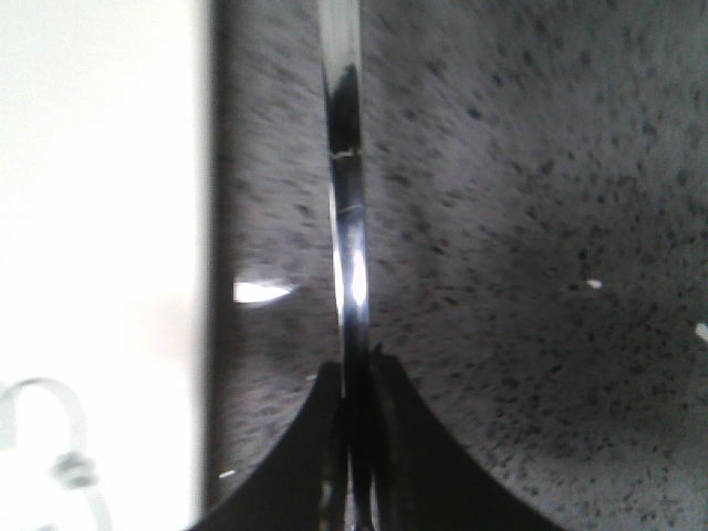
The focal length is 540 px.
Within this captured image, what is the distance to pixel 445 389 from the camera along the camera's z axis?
0.147 metres

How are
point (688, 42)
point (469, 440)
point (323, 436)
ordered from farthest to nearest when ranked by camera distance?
1. point (469, 440)
2. point (688, 42)
3. point (323, 436)

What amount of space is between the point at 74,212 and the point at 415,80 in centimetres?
9.7

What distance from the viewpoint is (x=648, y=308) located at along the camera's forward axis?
0.456 ft

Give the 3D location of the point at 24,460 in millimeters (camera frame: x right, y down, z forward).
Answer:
(-95, 61, 161)

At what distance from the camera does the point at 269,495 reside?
0.069 metres

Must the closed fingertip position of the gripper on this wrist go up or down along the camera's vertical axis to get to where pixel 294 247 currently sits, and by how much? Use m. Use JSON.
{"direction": "up", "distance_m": 0.033}

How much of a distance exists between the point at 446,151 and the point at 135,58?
3.23 inches

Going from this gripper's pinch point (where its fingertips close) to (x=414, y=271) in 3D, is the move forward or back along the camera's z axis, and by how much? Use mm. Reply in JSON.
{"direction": "forward", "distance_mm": 27}

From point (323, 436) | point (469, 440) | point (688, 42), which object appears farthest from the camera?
point (469, 440)

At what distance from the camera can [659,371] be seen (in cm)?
14.1

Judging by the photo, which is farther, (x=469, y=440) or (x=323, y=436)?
(x=469, y=440)

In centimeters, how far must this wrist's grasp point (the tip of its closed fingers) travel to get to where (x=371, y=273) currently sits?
3.8

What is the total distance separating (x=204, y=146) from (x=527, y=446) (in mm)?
117

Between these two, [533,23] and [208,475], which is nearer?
[533,23]

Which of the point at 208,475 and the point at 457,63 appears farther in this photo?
the point at 208,475

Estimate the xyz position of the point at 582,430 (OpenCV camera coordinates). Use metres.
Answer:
(0.061, 0.047, 0.145)

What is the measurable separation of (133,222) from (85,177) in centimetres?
1.7

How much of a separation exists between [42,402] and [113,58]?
0.322ft

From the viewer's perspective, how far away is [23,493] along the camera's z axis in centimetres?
16.3

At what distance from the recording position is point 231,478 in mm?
156

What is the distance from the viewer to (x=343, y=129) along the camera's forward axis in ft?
0.299

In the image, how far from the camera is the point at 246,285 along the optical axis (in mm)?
148

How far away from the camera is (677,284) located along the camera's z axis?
0.451 feet

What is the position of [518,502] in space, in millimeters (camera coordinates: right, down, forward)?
(20, 30, 66)

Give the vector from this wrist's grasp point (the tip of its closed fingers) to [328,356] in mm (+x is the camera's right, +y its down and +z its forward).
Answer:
(-9, -3, 33)

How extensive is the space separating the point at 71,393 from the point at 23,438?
0.85 inches
